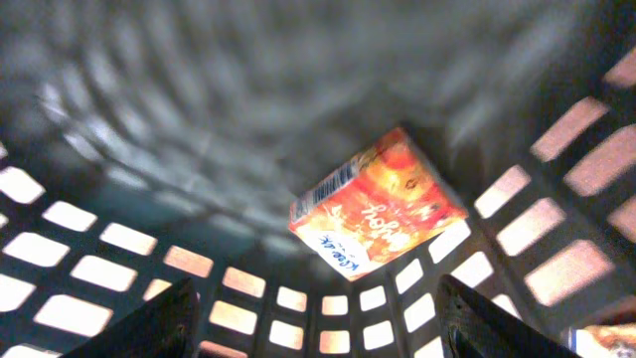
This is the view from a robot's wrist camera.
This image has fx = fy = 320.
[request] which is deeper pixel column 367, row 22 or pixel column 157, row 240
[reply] Pixel column 157, row 240
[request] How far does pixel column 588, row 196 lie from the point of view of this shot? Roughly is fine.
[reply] About 133 millimetres
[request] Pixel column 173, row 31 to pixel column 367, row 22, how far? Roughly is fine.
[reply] About 86 millimetres
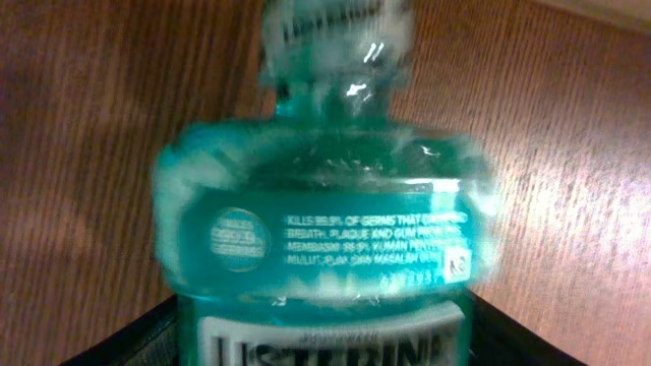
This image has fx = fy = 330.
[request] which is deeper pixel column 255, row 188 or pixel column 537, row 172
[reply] Pixel column 537, row 172
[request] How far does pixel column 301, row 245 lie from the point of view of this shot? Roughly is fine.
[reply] About 60 millimetres
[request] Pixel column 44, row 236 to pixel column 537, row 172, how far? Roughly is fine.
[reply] About 199 millimetres
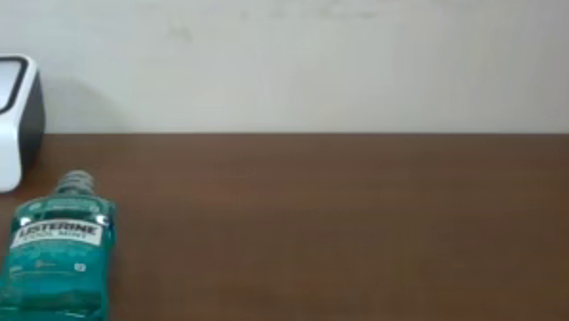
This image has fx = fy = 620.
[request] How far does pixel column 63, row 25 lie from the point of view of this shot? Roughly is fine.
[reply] About 590 millimetres
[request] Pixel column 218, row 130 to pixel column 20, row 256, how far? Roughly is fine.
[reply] About 308 millimetres
